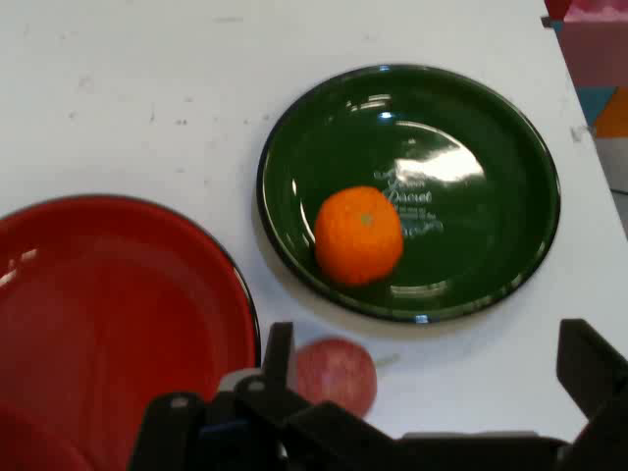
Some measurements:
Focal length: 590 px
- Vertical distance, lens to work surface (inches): 15.8
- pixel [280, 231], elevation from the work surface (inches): 0.9
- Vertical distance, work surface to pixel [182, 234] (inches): 1.1
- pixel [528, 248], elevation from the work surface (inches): 0.7
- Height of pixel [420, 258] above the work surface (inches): 0.0
